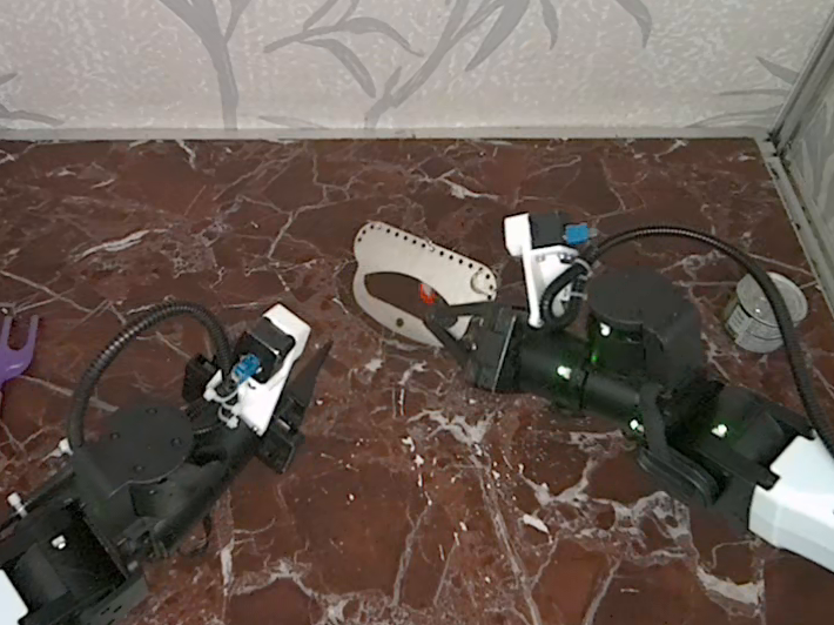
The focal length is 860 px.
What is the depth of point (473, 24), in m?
1.146
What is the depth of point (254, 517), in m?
0.894
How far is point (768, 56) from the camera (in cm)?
119.3
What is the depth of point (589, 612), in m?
0.835
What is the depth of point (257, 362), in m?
0.567
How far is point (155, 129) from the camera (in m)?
1.277
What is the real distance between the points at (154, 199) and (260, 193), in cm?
14.3
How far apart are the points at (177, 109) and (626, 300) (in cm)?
82.5
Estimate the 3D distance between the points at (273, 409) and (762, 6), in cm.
88.8
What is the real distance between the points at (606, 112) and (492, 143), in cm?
18.0
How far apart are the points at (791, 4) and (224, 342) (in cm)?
94.1
